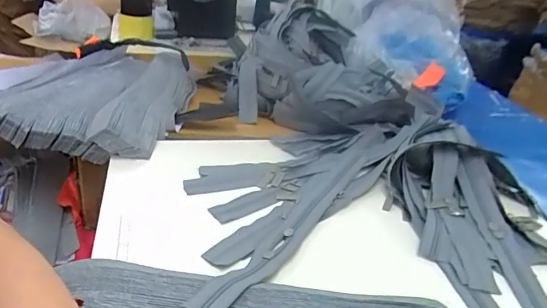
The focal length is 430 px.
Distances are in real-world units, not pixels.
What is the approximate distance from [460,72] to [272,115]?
1.526 feet

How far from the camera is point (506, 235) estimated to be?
49.5 centimetres

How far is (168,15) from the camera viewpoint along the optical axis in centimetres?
106.1

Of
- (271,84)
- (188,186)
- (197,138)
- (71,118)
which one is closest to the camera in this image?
(188,186)

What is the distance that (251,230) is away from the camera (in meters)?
0.460

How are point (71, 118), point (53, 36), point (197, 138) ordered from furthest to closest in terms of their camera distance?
1. point (53, 36)
2. point (197, 138)
3. point (71, 118)

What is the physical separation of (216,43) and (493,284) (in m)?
0.798

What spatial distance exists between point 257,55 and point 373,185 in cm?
31.9

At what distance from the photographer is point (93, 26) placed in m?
1.016

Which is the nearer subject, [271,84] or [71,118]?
[71,118]

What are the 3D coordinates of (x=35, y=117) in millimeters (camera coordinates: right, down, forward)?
(-312, -49, 554)

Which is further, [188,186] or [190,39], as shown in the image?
[190,39]

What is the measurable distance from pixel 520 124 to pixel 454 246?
716 mm

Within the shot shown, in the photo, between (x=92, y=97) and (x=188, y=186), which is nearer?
(x=188, y=186)

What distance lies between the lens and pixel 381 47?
3.066 ft

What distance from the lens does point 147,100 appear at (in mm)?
645

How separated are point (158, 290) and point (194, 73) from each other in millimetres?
549

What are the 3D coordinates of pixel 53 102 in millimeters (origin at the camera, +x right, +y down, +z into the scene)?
(-313, -73, 600)

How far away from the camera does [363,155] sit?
612 mm

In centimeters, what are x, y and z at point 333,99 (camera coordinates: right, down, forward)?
(9.7, -8.8, 70.4)

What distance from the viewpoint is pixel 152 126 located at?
59.3cm

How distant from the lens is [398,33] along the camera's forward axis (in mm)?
1044

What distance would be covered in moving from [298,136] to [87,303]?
1.368 ft
